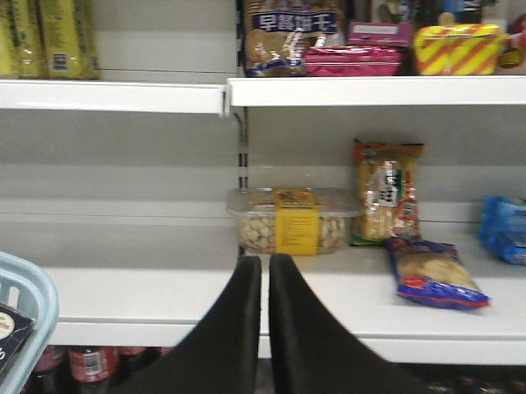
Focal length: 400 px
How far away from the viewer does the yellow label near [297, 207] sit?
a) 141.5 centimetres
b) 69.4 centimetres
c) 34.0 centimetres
b
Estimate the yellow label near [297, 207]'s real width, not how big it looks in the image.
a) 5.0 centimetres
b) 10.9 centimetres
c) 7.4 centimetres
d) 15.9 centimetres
c
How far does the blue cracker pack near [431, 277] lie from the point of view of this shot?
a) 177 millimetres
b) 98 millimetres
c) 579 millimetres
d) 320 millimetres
c
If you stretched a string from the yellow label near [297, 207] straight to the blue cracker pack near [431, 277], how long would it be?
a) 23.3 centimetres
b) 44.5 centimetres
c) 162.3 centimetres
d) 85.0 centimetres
a
